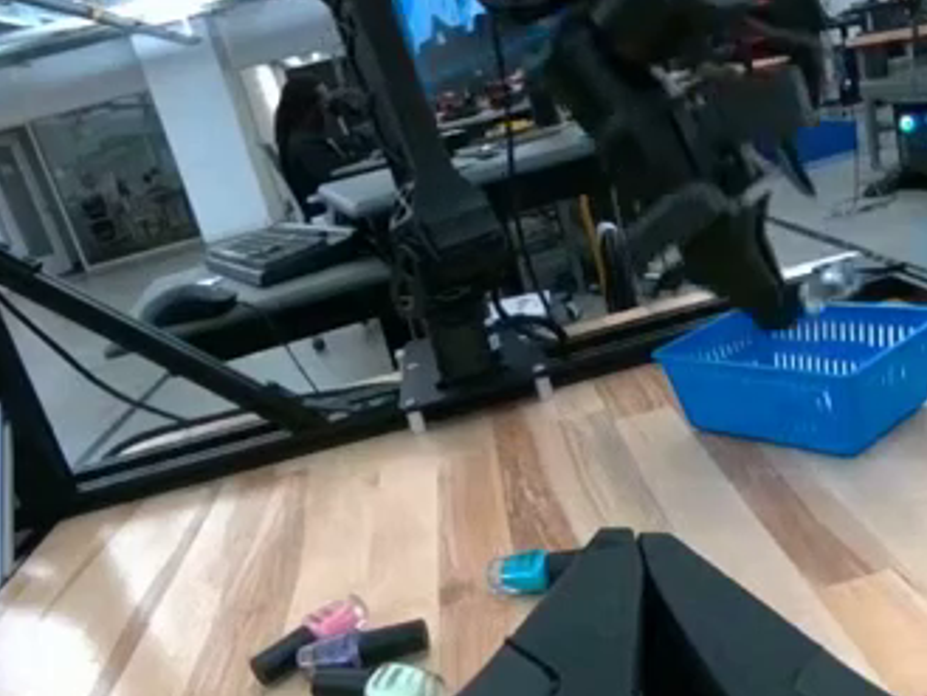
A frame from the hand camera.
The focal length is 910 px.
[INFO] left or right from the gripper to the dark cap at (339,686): Left
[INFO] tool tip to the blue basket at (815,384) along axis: 379 mm
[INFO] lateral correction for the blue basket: Right
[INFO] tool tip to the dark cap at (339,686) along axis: 246 mm
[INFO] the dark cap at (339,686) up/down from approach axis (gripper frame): Down by 206 mm
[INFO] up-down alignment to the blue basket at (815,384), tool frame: Down by 107 mm
